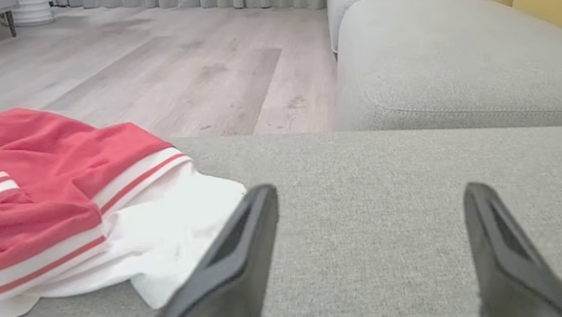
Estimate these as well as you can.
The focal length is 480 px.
Q: What's the camera depth reading for the spot at pixel (185,52)?
1) 11816mm 2) 4082mm 3) 6945mm 4) 2399mm
A: 4) 2399mm
Q: How far does the spot at pixel (68,262) lie from the point of view of this shot?
1) 461mm 2) 270mm
A: 2) 270mm
Q: Is it more than 500mm from the camera to the spot at pixel (444,19)?
1) Yes 2) No
A: 1) Yes
